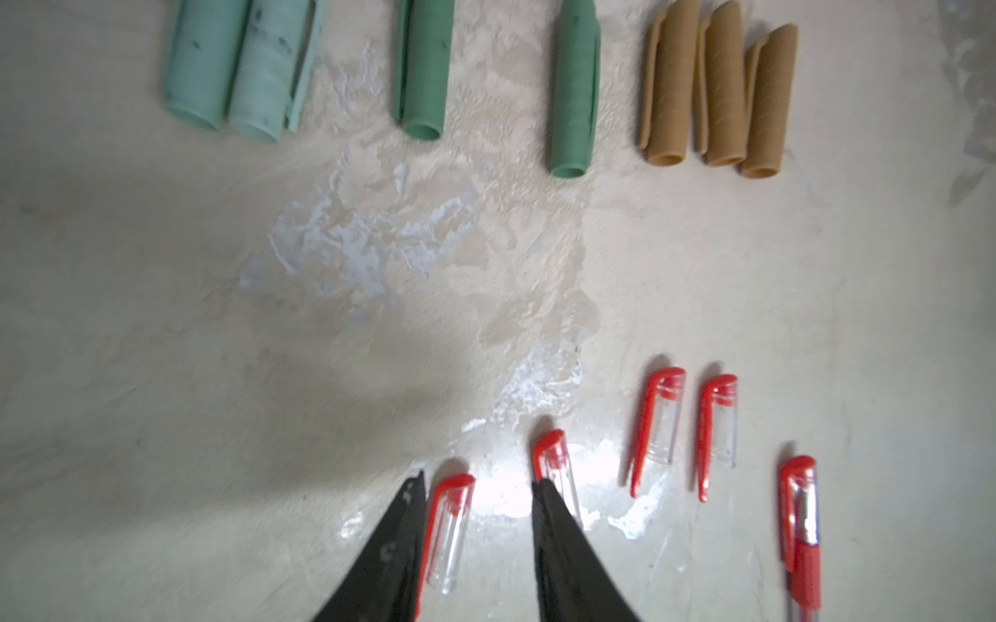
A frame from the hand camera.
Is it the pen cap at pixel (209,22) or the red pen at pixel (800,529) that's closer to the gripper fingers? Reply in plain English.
That's the pen cap.

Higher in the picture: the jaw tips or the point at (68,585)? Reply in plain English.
The jaw tips are higher in the picture.

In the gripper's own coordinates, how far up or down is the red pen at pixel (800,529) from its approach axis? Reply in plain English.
It's 7.4 cm down in the gripper's frame.

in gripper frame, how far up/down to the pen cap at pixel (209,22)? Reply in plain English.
It's 10.9 cm up.

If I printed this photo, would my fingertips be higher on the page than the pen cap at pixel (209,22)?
No.

